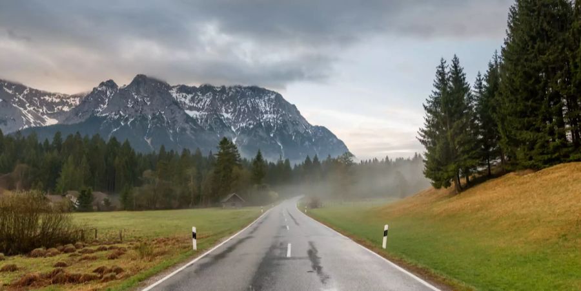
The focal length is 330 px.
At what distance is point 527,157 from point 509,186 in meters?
5.40

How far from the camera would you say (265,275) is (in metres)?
9.73

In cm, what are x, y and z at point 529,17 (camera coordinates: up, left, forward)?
(1360, -2538, 3534)

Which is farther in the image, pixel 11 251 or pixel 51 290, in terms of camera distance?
pixel 11 251

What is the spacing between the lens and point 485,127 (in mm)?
42406

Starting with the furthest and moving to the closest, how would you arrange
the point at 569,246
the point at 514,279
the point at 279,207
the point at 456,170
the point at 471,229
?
the point at 279,207, the point at 456,170, the point at 471,229, the point at 569,246, the point at 514,279

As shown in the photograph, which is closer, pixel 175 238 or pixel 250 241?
pixel 250 241

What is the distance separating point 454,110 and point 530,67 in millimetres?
9042

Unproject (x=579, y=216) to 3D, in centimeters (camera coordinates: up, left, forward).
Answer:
(-354, -1448, 1669)

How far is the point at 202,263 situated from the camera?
38.8ft

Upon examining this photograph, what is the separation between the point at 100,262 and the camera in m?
16.1

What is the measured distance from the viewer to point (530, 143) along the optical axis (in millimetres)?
34781

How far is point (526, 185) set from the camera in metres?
28.9

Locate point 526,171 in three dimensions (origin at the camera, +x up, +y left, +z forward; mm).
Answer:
(-2704, -25019, 35312)

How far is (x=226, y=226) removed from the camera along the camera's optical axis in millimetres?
34250

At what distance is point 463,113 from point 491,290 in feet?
122

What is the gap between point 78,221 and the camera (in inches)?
1898

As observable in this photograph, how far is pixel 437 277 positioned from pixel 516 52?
36.6 meters

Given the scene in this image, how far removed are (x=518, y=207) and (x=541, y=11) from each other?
23.9 m

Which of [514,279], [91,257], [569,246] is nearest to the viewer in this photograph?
[514,279]

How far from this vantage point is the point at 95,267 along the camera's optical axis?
47.8ft

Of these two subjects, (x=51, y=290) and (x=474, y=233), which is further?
(x=474, y=233)

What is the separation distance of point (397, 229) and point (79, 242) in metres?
24.5
